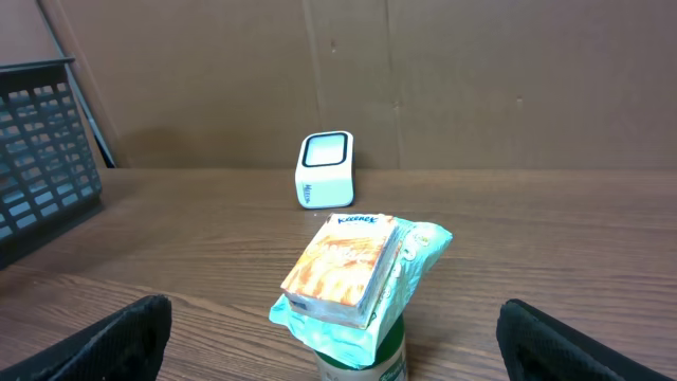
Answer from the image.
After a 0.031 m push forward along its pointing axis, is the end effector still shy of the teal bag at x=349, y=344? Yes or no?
yes
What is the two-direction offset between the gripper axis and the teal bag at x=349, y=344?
right by 0.008 m, then down by 0.090 m
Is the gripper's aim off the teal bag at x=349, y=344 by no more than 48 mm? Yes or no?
no
